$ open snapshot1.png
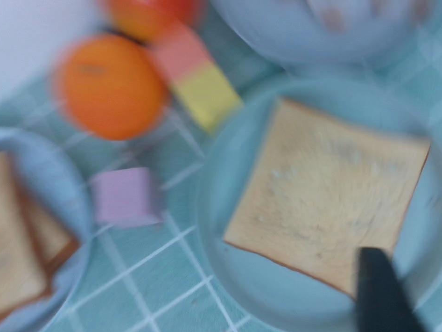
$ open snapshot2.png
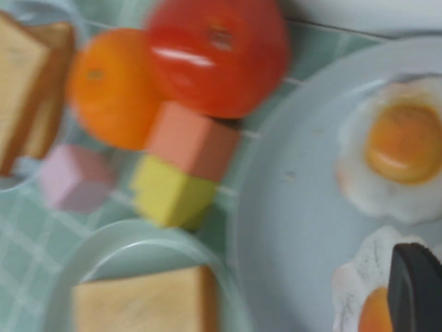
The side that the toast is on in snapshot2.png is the left.
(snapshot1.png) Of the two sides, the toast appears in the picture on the right.
